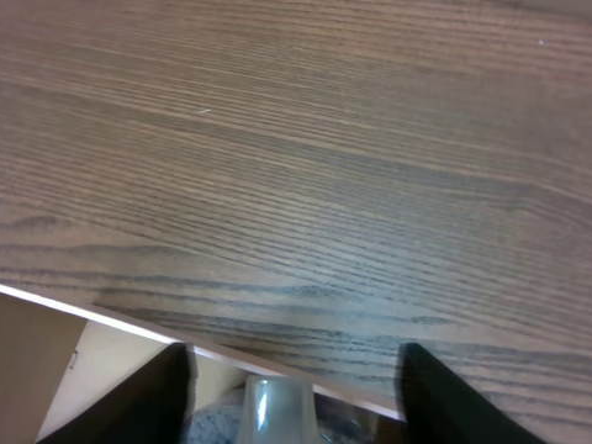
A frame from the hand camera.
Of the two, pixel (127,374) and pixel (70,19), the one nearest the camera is pixel (127,374).
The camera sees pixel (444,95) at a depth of twenty-nine centimetres.
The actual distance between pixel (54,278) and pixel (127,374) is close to eight centimetres.
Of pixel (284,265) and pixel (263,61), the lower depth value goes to pixel (284,265).
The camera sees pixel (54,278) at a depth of twenty-five centimetres.
